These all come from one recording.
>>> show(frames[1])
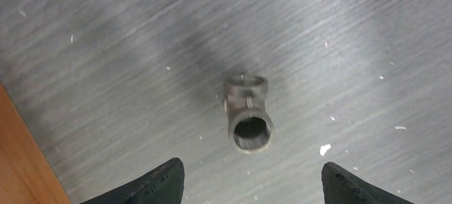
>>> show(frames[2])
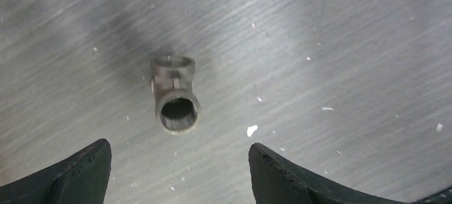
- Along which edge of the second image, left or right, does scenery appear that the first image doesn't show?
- Right.
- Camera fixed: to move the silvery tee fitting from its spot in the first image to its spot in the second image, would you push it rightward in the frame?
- No.
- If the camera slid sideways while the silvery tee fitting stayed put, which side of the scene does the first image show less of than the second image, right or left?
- Right.
